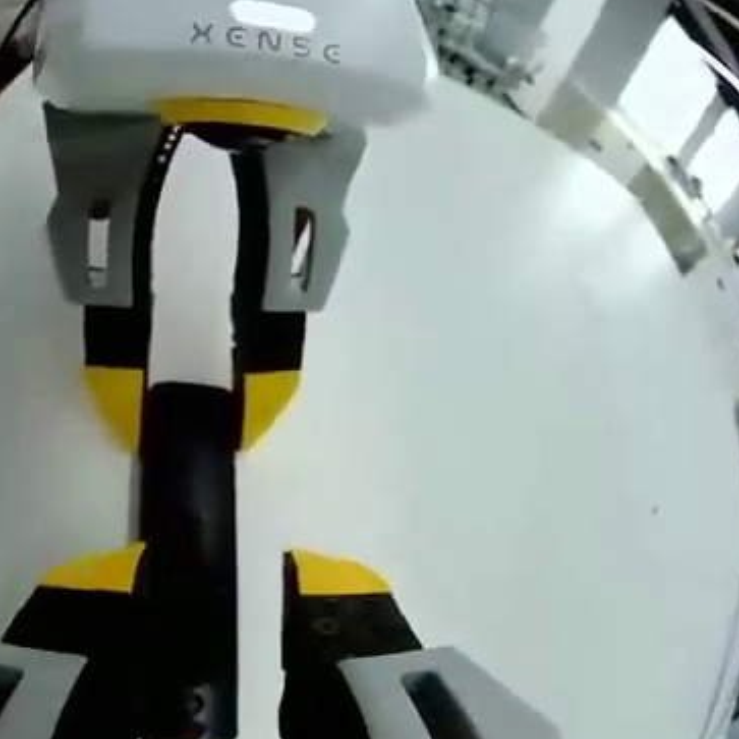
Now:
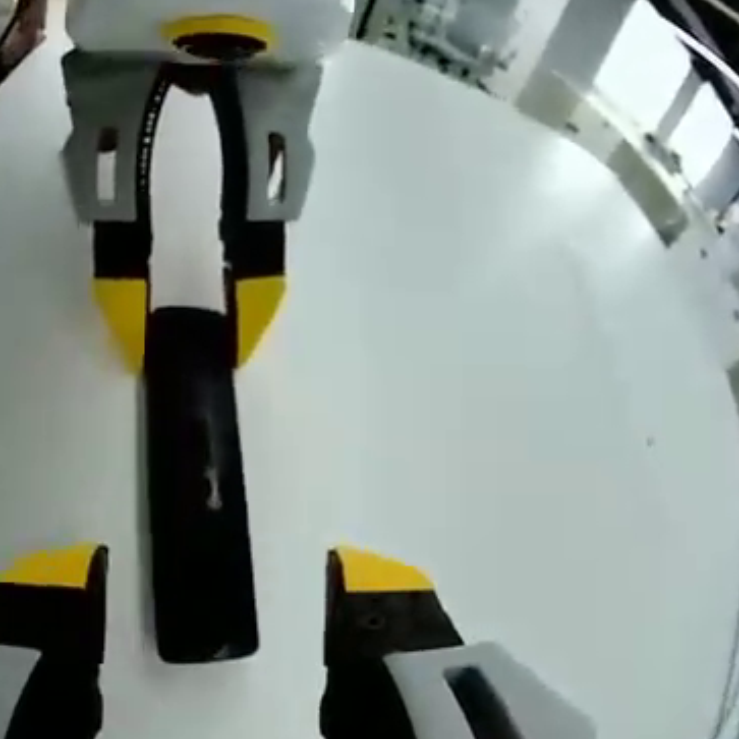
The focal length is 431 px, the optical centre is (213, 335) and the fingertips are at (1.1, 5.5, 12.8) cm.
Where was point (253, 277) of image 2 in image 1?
[264, 372]
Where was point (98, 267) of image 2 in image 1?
[89, 354]
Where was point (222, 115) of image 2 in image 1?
[242, 184]
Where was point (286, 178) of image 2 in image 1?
[312, 256]
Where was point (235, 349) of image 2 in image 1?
[239, 435]
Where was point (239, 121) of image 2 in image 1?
[261, 195]
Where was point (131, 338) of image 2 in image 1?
[125, 422]
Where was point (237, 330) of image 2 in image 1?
[242, 419]
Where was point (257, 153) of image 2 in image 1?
[281, 230]
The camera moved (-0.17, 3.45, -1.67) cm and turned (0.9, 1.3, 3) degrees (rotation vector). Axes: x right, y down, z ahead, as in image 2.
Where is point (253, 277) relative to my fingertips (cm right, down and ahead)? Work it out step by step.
In image 1: (264, 372)
Lens distortion: small
With the camera's turn undone = (264, 372) rotated by (-0.9, -1.3, -3) degrees = (256, 376)
Shift in y = 376 − 277 = 99 px
Pixels from centre = 376 − 335 = 41 px
Depth = (focal length × move down − pixels from centre × move ahead) / shift = (431 × 3.45 − 41 × (-1.67)) / 99 = (1486.95 − (-68.47)) / 99 = 1555.42 / 99 = 15.7 cm
Right of the camera = (x − centre x) × depth / focal length = (253 − 213) × 15.7 / 431 = 1.5 cm
Down from the camera = (y − centre y) × depth / focal length = (277 − 335) × 15.7 / 431 = -2.1 cm
Offset = (right, down, depth) − fingertips = (1.5, -2.1, 15.7) − (1.1, 5.5, 12.8) = (0.4, -7.6, 2.9) cm
If I closed now, would that point be between the fingertips? no
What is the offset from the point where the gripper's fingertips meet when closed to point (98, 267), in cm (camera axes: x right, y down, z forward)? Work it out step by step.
In image 1: (89, 354)
Lens distortion: small
With the camera's turn undone = (89, 354) rotated by (-0.9, -1.3, -3) degrees = (80, 368)
Shift in y = 368 − 267 = 101 px
Pixels from centre = 368 − 335 = 33 px
Depth = (focal length × move down − pixels from centre × move ahead) / shift = (431 × 3.45 − 33 × (-1.67)) / 101 = (1486.95 − (-55.11)) / 101 = 1542.06 / 101 = 15.3 cm
Right of the camera = (x − centre x) × depth / focal length = (98 − 213) × 15.3 / 431 = -4.1 cm
Down from the camera = (y − centre y) × depth / focal length = (267 − 335) × 15.3 / 431 = -2.4 cm
Offset = (right, down, depth) − fingertips = (-4.1, -2.4, 15.3) − (1.1, 5.5, 12.8) = (-5.2, -7.9, 2.5) cm
If I closed now, would that point be between the fingertips? no
